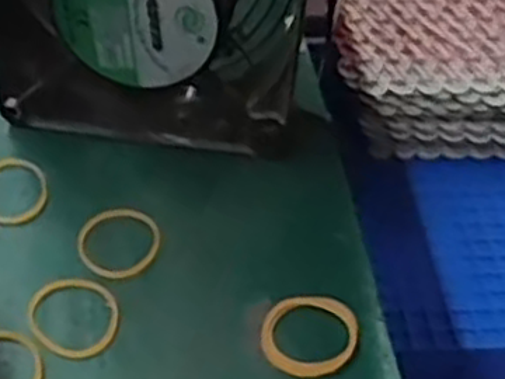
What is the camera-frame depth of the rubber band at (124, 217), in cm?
32.6
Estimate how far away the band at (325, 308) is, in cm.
30.3
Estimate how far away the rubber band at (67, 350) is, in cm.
30.5
